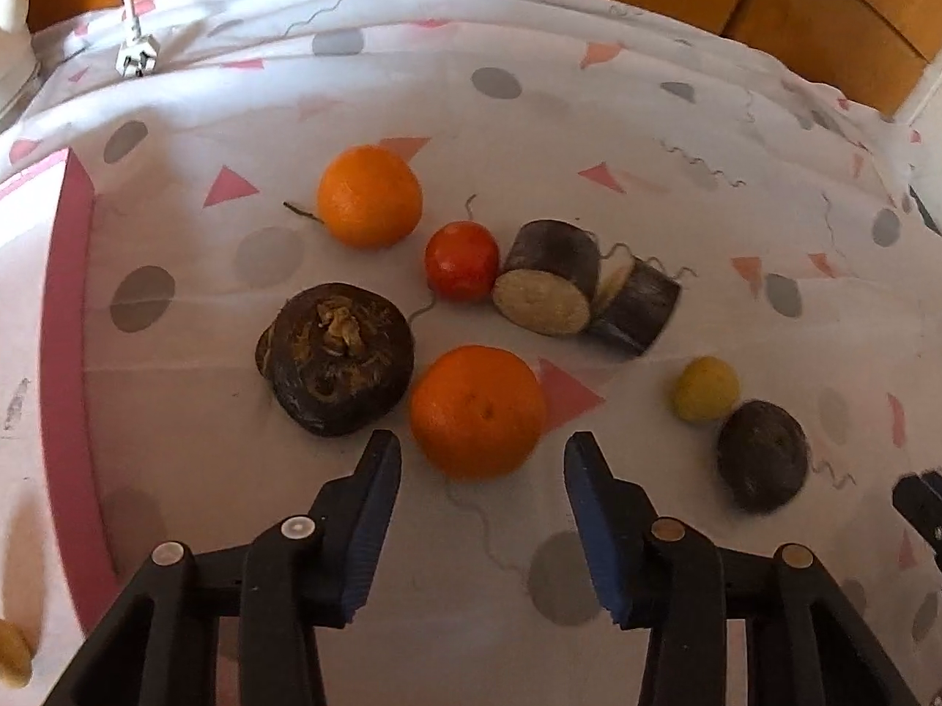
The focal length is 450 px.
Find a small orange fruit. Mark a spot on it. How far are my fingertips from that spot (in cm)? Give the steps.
Where the fingertips would meet: pixel (479, 440), depth ≈ 13.1 cm
Small orange fruit: pixel (477, 406), depth ≈ 11.5 cm
Ahead = object depth − fingertip depth = 11.5 − 13.1 = -1.6 cm
Right of the fingertips ≈ 0.0 cm
Down from the fingertips ≈ -1.3 cm
Straight-line distance = √(ahead² + right² + down²) = √((-1.6)² + 0.0² + (-1.3)²) = 2.1 cm
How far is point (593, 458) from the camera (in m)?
0.095
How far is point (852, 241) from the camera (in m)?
0.247
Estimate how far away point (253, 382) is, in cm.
13.6
